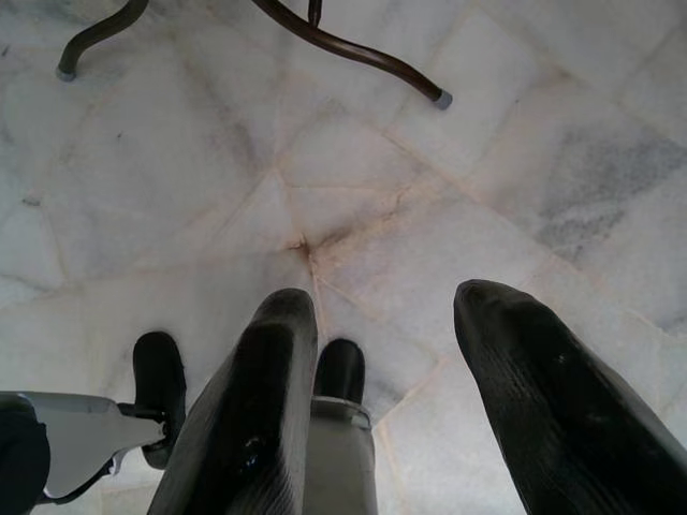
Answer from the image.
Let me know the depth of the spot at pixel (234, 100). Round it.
Estimated at 72 centimeters.

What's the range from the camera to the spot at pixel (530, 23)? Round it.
Approximately 70 centimeters.

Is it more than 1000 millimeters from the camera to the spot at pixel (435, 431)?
No

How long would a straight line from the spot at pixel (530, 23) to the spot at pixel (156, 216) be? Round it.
Close to 69 centimeters.

